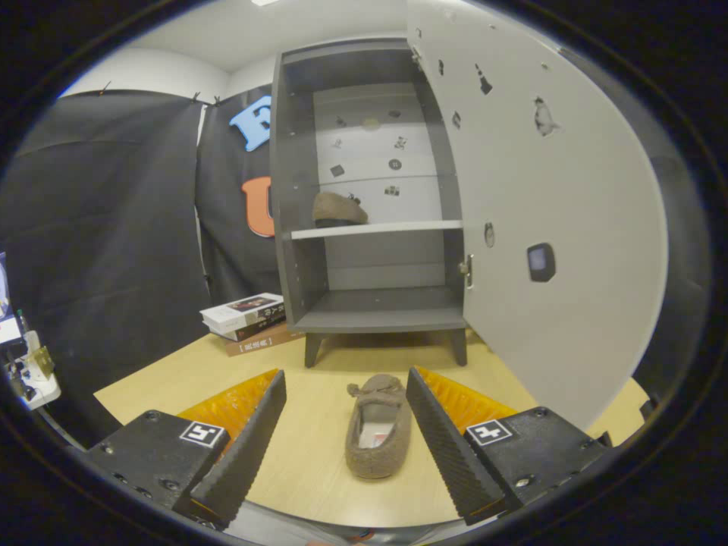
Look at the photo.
Operator: please estimate depth for the spot at pixel (254, 277)
Robot: 38.6 inches
Operator: What's the additional depth of the spot at pixel (283, 321) compared with the spot at pixel (375, 468)?
Robot: 20.0 inches
Operator: Depth to the spot at pixel (311, 447), please.
Robot: 10.4 inches
Operator: The spot at pixel (364, 247): less than 60 inches from camera?
Robot: Yes
